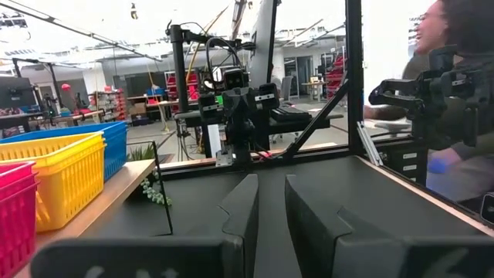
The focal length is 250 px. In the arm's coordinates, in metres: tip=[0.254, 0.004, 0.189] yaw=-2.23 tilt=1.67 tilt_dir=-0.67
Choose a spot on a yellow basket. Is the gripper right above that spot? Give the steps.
Yellow basket: at (64, 200)
Where the gripper would land: below the picture
Gap right in the picture: about -0.207 m
Gap up in the picture: about 0.130 m
Picture right, in the arm's axes = (cos(yaw), sin(yaw)) = (cos(-2.23), sin(-2.23)) = (-0.612, -0.790)
Picture up, in the arm's axes = (-sin(yaw), cos(yaw)) = (0.790, -0.612)
Move = gap right * picture right + gap up * picture up = -0.207 * (-0.612, -0.790) + 0.130 * (0.790, -0.612) = (0.229, 0.084) m
New position = tip + move = (0.254, 0.004) + (0.229, 0.084) = (0.483, 0.088) m
Length of the move = sqrt(0.229^2 + 0.084^2) = 0.244 m
Lined up (within 0.02 m)? 0.244 >= 0.02, so no
